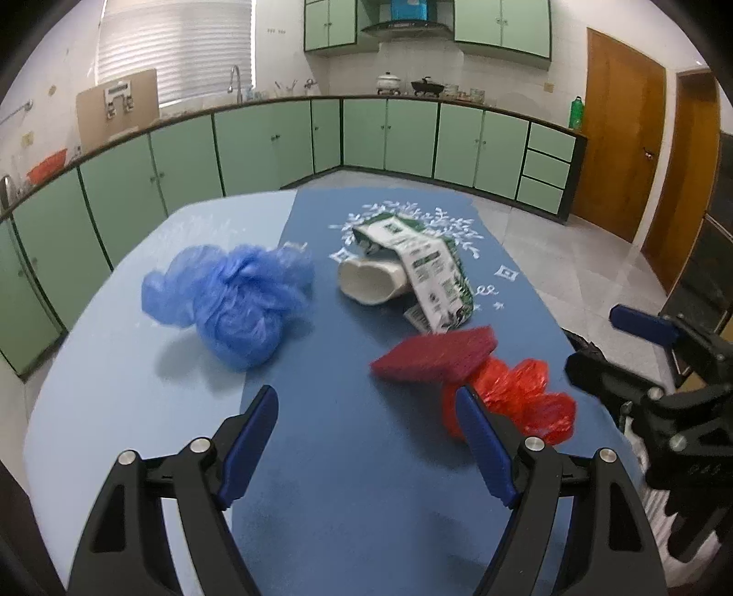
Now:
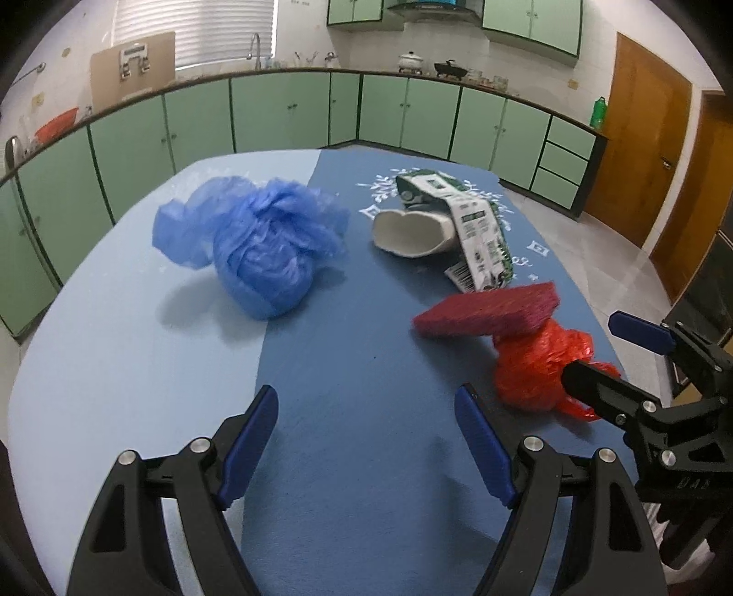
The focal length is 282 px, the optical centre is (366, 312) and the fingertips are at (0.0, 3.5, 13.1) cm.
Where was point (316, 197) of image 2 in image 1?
[279, 257]
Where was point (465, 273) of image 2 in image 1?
[421, 315]
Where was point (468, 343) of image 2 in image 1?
[420, 385]
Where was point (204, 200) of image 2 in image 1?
[181, 270]
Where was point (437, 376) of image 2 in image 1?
[395, 415]
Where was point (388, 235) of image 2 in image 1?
[350, 283]
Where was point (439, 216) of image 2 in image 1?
[390, 266]
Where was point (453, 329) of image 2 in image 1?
[400, 375]
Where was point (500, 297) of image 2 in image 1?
[440, 344]
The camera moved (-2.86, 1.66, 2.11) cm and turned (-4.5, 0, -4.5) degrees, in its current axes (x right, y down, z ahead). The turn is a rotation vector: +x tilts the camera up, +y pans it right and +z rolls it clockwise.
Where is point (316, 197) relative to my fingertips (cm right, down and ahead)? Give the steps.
Match in image 1: (279, 257)
Lens distortion: small
Corrected for the turn = (279, 257) rotated by (4.5, 0, 4.5) degrees = (283, 227)
Parallax in x = 283 - 316 = -33 px
Pixels from centre = 283 - 366 = -83 px
Depth = (focal length * move right - pixels from centre * move ahead) / parallax = (282 * (-2.86) - (-83) * 2.11) / (-33) = (-806.52 - (-175.13)) / (-33) = -631.39 / (-33) = 19.1 cm
Right of the camera ≈ -3.7 cm
Down from the camera ≈ -8.5 cm
Offset = (right, down, depth) - fingertips = (-3.7, -8.5, 19.1) - (0.0, 3.5, 13.1) = (-3.7, -12.0, 6.0) cm
Between the fingers? no
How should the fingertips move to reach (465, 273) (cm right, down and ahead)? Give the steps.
Match in image 1: (421, 315)
Lens distortion: too large to triangulate
Depth ≈ 19.9 cm
Right of the camera ≈ 7.4 cm
Down from the camera ≈ -2.9 cm
Offset = (right, down, depth) - fingertips = (7.4, -2.9, 19.9) - (0.0, 3.5, 13.1) = (7.4, -6.4, 6.8) cm
Between the fingers? no
